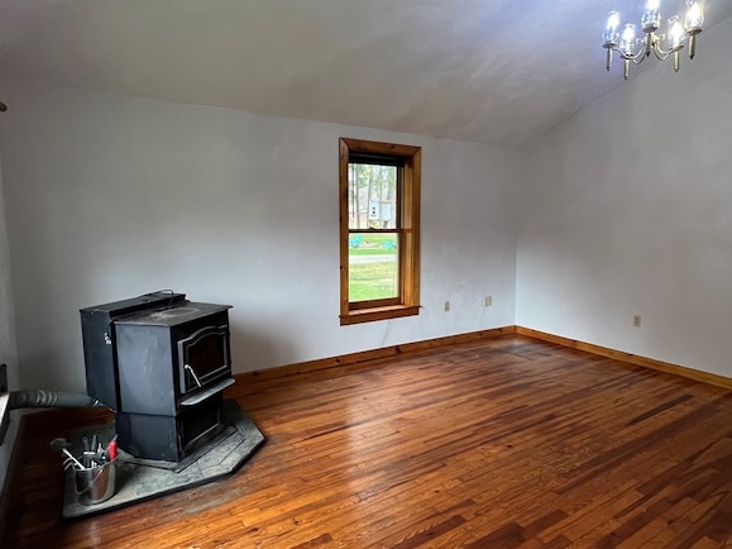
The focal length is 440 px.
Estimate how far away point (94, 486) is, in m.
2.014
